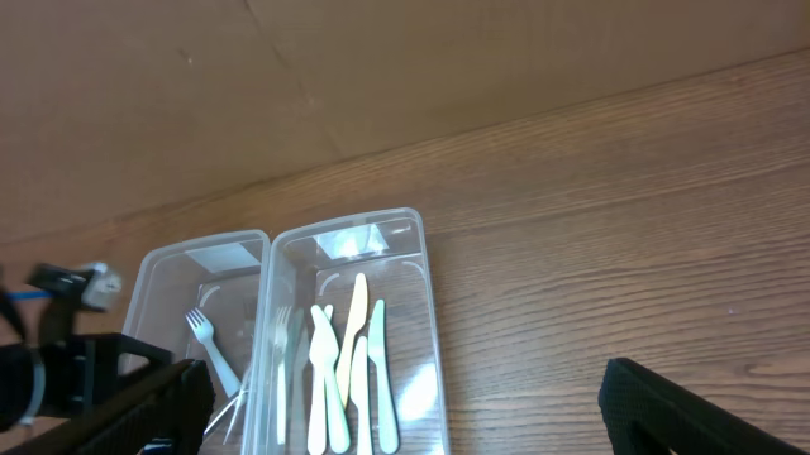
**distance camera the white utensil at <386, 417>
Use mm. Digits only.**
452

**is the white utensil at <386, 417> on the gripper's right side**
no

